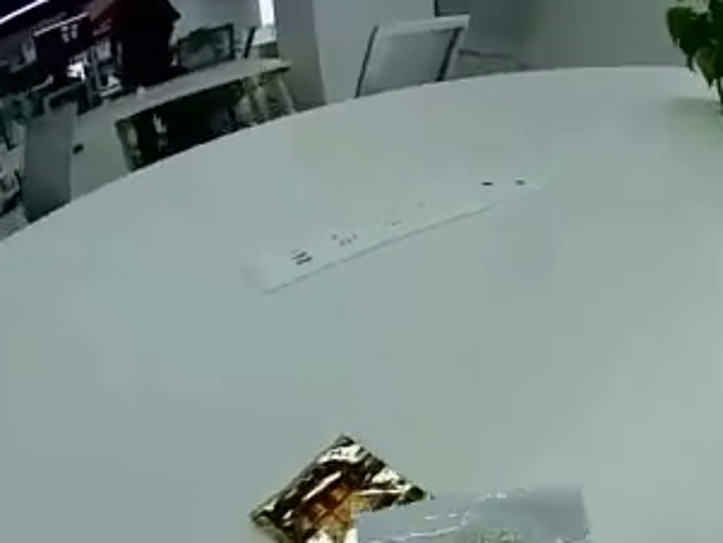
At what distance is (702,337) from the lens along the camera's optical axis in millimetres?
260

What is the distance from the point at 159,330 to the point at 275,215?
186mm

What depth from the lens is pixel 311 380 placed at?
291 millimetres

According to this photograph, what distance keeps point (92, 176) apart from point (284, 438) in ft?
6.47

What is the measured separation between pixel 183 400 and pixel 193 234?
263mm

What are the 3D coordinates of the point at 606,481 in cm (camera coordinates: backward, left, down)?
(-19.3, -10.8, 9.3)

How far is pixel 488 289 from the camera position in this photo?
13.33 inches

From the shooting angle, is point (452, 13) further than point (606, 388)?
Yes

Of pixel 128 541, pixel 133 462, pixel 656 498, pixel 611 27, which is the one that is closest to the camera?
pixel 656 498

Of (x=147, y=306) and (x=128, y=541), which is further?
(x=147, y=306)

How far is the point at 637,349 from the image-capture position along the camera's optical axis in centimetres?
26.2

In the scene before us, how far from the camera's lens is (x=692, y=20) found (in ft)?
2.26

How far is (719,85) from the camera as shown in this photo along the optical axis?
2.261ft

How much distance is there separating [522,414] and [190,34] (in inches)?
161.53

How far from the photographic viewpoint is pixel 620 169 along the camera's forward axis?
51.0 cm

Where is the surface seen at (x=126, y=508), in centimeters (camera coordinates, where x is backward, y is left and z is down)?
(-23.4, 13.5, 11.7)

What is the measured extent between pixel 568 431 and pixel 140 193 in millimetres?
692

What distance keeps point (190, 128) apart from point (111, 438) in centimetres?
335.6

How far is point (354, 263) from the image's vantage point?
0.40 metres

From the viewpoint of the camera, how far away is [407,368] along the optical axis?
0.934 ft

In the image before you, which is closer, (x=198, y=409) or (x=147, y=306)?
(x=198, y=409)

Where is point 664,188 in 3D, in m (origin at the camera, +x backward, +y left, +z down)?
(-0.456, -0.304, -0.099)

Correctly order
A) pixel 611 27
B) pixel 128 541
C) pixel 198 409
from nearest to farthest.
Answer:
pixel 128 541, pixel 198 409, pixel 611 27
